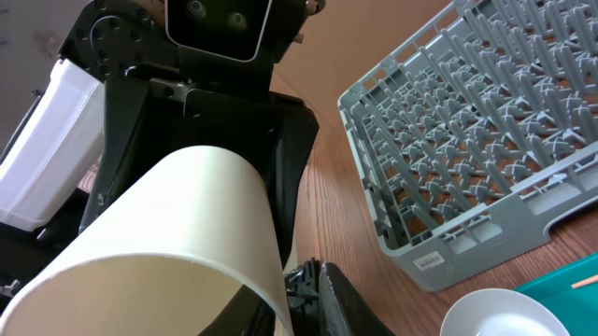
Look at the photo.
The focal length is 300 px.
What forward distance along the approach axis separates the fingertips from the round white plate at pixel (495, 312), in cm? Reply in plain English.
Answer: The approach-axis offset between the TCP and the round white plate at pixel (495, 312) is 16.8 cm.
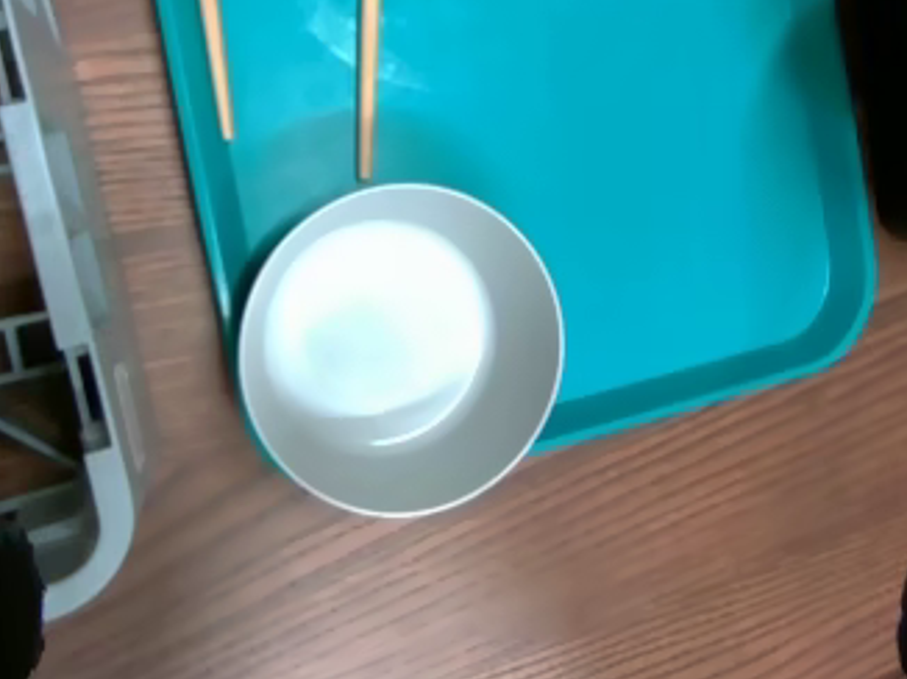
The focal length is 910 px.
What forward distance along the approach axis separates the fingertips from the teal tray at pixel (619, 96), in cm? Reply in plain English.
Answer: The approach-axis offset between the TCP and the teal tray at pixel (619, 96) is 32.3 cm.
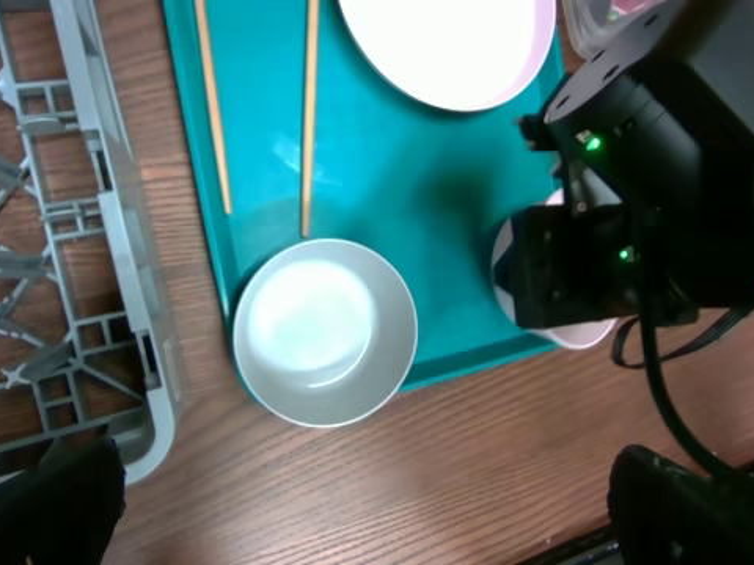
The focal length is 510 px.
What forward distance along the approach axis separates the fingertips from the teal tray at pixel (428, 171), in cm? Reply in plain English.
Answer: The approach-axis offset between the TCP and the teal tray at pixel (428, 171) is 32.3 cm.
